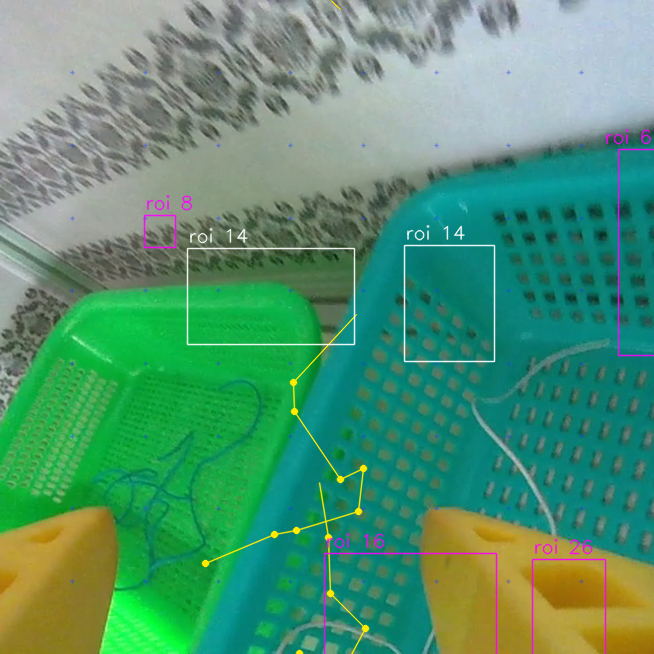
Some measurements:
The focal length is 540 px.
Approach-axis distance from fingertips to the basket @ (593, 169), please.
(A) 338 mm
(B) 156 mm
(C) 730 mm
B
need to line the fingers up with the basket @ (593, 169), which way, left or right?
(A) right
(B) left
A
